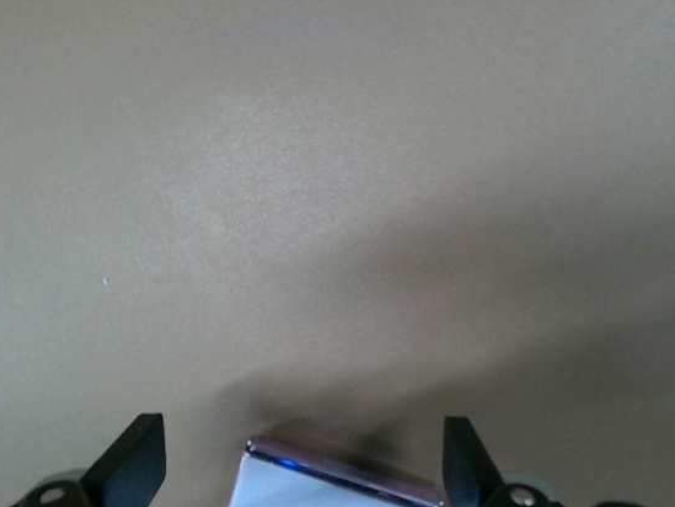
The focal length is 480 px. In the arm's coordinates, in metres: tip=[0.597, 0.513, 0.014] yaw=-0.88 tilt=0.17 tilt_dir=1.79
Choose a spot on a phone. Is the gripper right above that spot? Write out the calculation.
Phone: at (298, 499)
Where the gripper would land: (319, 410)
Offset right in the picture ~ -0.005 m
Offset up in the picture ~ -0.026 m
Picture right, in the arm's axes = (cos(yaw), sin(yaw)) = (cos(-0.88), sin(-0.88)) = (0.637, -0.771)
Picture up, in the arm's axes = (-sin(yaw), cos(yaw)) = (0.771, 0.637)
Move = offset right * picture right + offset up * picture up = -0.005 * (0.637, -0.771) + (-0.026) * (0.771, 0.637) = (-0.023, -0.013) m
Target = tip + move = (0.597, 0.513) + (-0.023, -0.013) = (0.574, 0.500) m
Length of the move = sqrt((-0.023)**2 + (-0.013)**2) = 0.026 m
Lined up (within 0.02 m)? 0.026 >= 0.02, so no
